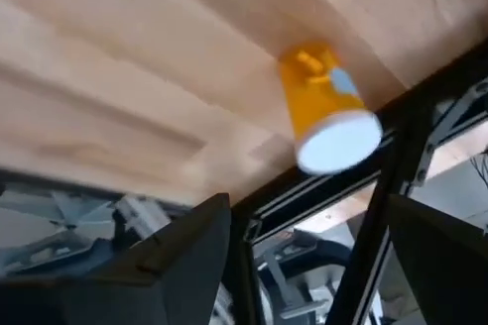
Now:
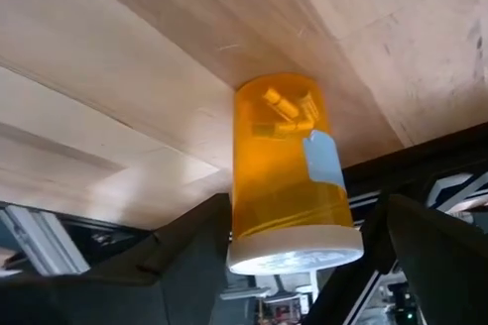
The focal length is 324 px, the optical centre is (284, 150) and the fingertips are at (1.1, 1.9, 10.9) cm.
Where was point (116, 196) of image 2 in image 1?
[199, 175]
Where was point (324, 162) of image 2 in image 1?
[344, 84]
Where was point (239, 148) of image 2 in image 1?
[289, 97]
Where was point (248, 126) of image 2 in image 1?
[290, 81]
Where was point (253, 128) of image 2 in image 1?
[294, 82]
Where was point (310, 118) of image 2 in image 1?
[330, 66]
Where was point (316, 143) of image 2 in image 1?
[339, 73]
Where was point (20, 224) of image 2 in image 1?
[133, 210]
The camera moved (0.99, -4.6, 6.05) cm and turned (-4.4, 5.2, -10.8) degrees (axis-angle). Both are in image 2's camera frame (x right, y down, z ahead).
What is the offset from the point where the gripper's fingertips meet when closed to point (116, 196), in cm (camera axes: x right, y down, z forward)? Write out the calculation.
Same point in image 1: (199, 175)
Lens distortion: small
Corrected for the turn = (199, 175) rotated by (4.4, -5.2, 10.8) degrees = (166, 131)
Parallax in y = 131 - 196 = -65 px
Pixels from centre = 131 - 150 = -19 px
Depth = (focal length · move down - pixels from centre · move ahead) / parallax = (324 · (-4.6) - (-19) · 6.05) / (-65) = (-1490.4 - (-114.95)) / (-65) = -1375.45 / (-65) = 21.2 cm
Right of the camera = (x - centre x) · depth / focal length = (116 - 284) · 21.2 / 324 = -11.0 cm
Down from the camera = (y - centre y) · depth / focal length = (196 - 150) · 21.2 / 324 = 3.0 cm
Offset = (right, down, depth) - fingertips = (-11.0, 3.0, 21.2) - (1.1, 1.9, 10.9) = (-12.1, 1.1, 10.3) cm
If I closed now, would that point be between the fingertips? no
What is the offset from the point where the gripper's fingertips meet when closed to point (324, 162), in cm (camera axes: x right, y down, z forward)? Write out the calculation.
Same point in image 1: (344, 84)
Lens distortion: small
Corrected for the turn = (344, 84) rotated by (4.4, -5.2, 10.8) degrees = (329, 69)
Parallax in y = 69 - 162 = -93 px
Pixels from centre = 69 - 150 = -81 px
Depth = (focal length · move down - pixels from centre · move ahead) / parallax = (324 · (-4.6) - (-81) · 6.05) / (-93) = (-1490.4 - (-490.05)) / (-93) = -1000.35 / (-93) = 10.8 cm
Right of the camera = (x - centre x) · depth / focal length = (324 - 284) · 10.8 / 324 = 1.3 cm
Down from the camera = (y - centre y) · depth / focal length = (162 - 150) · 10.8 / 324 = 0.4 cm
Offset = (right, down, depth) - fingertips = (1.3, 0.4, 10.8) - (1.1, 1.9, 10.9) = (0.2, -1.5, -0.1) cm
If I closed now, would that point be between the fingertips? maybe
